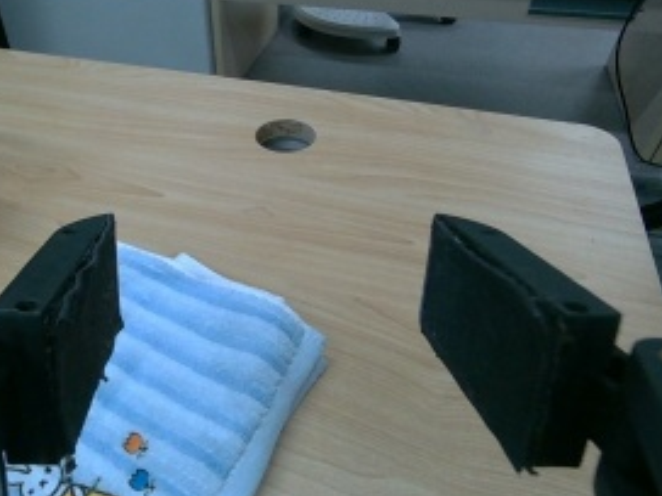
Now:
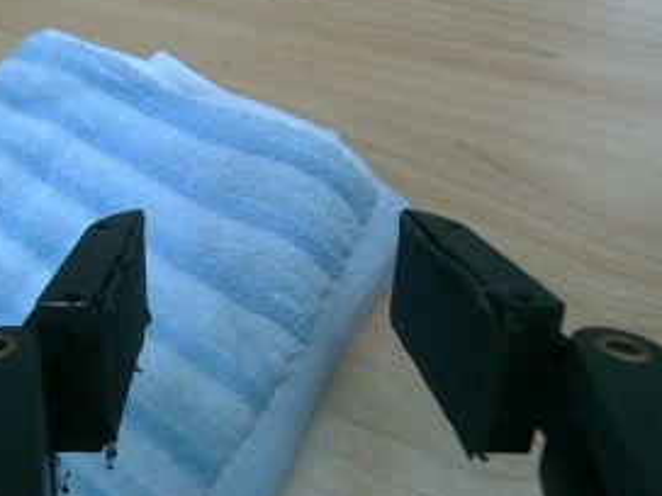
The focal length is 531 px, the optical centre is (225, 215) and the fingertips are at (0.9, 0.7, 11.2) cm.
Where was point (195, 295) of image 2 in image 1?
[212, 388]
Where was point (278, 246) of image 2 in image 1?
[252, 359]
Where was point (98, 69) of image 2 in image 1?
[149, 266]
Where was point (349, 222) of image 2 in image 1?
[289, 345]
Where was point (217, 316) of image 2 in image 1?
[224, 397]
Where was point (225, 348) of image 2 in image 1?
[228, 412]
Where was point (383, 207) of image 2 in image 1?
[307, 338]
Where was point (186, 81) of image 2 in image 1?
[199, 272]
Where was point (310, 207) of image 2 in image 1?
[268, 339]
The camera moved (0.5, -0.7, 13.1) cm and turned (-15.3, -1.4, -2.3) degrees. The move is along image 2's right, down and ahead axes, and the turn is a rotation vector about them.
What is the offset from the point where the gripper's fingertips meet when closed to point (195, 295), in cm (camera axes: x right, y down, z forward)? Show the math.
Same point in image 1: (212, 388)
Lens distortion: small
Corrected for the turn = (212, 388) rotated by (15.3, 1.4, 2.3) degrees = (222, 240)
Shift in y = 240 - 295 = -55 px
Pixels from centre = 240 - 215 = 25 px
Depth = (focal length · move down - pixels from centre · move ahead) / shift = (531 · (-0.7) - 25 · 13.1) / (-55) = (-371.7 - 327.5) / (-55) = -699.2 / (-55) = 12.7 cm
Right of the camera = (x - centre x) · depth / focal length = (195 - 225) · 12.7 / 531 = -0.7 cm
Down from the camera = (y - centre y) · depth / focal length = (295 - 215) · 12.7 / 531 = 1.9 cm
From the fingertips = (right, down, depth) - fingertips = (-0.7, 1.9, 12.7) - (0.9, 0.7, 11.2) = (-1.6, 1.2, 1.5) cm
Is that point where the fingertips would close? maybe
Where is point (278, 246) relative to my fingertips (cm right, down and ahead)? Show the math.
Same point in image 1: (252, 359)
Lens distortion: small
Corrected for the turn = (252, 359) rotated by (15.3, 1.4, 2.3) degrees = (261, 215)
Shift in y = 215 - 246 = -31 px
Pixels from centre = 215 - 215 = 0 px
Depth = (focal length · move down - pixels from centre · move ahead) / shift = (531 · (-0.7) - 0 · 13.1) / (-31) = (-371.7 - 0) / (-31) = -371.7 / (-31) = 12.0 cm
Right of the camera = (x - centre x) · depth / focal length = (278 - 225) · 12.0 / 531 = 1.2 cm
Down from the camera = (y - centre y) · depth / focal length = (246 - 215) · 12.0 / 531 = 0.7 cm
From the fingertips = (right, down, depth) - fingertips = (1.2, 0.7, 12.0) - (0.9, 0.7, 11.2) = (0.3, 0.0, 0.8) cm
Is that point where the fingertips would close? maybe
